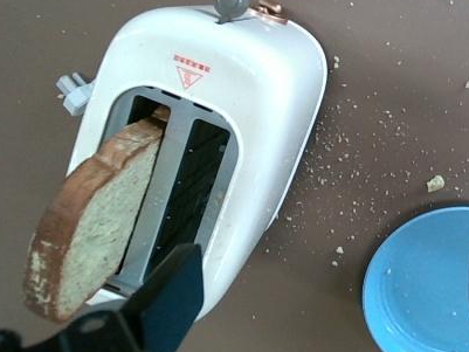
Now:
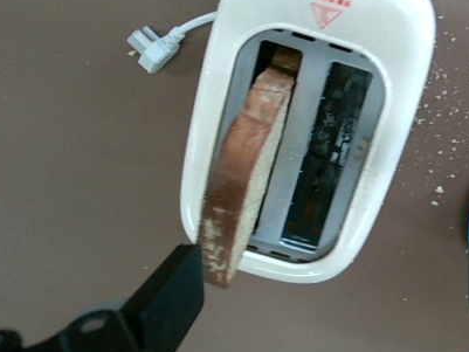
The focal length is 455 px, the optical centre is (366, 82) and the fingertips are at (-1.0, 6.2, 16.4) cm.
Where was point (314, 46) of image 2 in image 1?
[180, 103]
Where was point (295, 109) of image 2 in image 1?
[162, 158]
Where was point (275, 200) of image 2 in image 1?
[140, 243]
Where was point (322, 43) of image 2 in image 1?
[187, 102]
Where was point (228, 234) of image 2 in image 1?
[54, 268]
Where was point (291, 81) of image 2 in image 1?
[159, 133]
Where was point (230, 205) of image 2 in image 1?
[57, 239]
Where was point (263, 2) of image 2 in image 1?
[136, 63]
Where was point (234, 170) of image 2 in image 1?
[65, 207]
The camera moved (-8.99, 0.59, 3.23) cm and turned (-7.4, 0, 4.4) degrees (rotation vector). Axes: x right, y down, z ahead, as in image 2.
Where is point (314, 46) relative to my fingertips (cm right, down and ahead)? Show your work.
In image 1: (180, 103)
Lens distortion: small
Without the rotation = (180, 103) rotated by (7.4, 0, -4.4) degrees = (180, 58)
Parallax in x = 180 - 314 = -134 px
Pixels from centre = 180 - 366 = -186 px
Depth = (focal length · move right - pixels from centre · move ahead) / parallax = (455 · (-8.99) - (-186) · 3.23) / (-134) = (-4090.45 - (-600.78)) / (-134) = -3489.67 / (-134) = 26.0 cm
Right of the camera = (x - centre x) · depth / focal length = (314 - 366) · 26.0 / 455 = -3.0 cm
Down from the camera = (y - centre y) · depth / focal length = (46 - 82) · 26.0 / 455 = -2.1 cm
Offset = (right, down, depth) - fingertips = (-3.0, -2.1, 26.0) - (-1.0, 6.2, 16.4) = (-2.0, -8.3, 9.6) cm
Is that point where the fingertips would close? no
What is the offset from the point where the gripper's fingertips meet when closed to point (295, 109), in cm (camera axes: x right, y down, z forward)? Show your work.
In image 1: (162, 158)
Lens distortion: small
Without the rotation = (162, 158) rotated by (7.4, 0, -4.4) degrees = (169, 114)
Parallax in x = 169 - 295 = -126 px
Pixels from centre = 169 - 366 = -197 px
Depth = (focal length · move right - pixels from centre · move ahead) / parallax = (455 · (-8.99) - (-197) · 3.23) / (-126) = (-4090.45 - (-636.31)) / (-126) = -3454.14 / (-126) = 27.4 cm
Right of the camera = (x - centre x) · depth / focal length = (295 - 366) · 27.4 / 455 = -4.3 cm
Down from the camera = (y - centre y) · depth / focal length = (109 - 82) · 27.4 / 455 = 1.6 cm
Offset = (right, down, depth) - fingertips = (-4.3, 1.6, 27.4) - (-1.0, 6.2, 16.4) = (-3.3, -4.6, 11.0) cm
Is that point where the fingertips would close? no
